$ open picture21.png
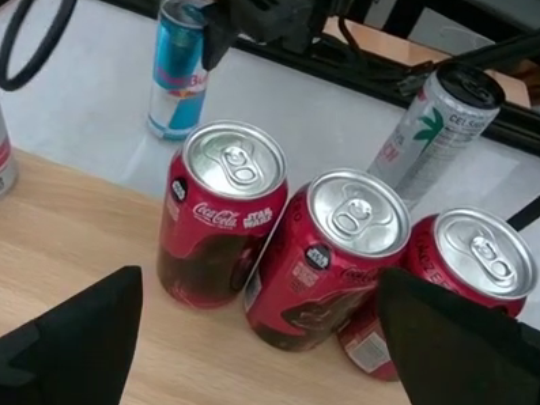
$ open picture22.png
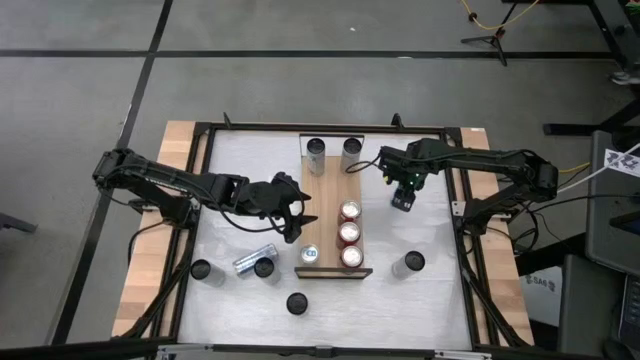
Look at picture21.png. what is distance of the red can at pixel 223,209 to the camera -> The camera is 8.4 inches from the red can at pixel 223,209.
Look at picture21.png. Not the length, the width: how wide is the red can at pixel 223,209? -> The red can at pixel 223,209: about 2.3 inches.
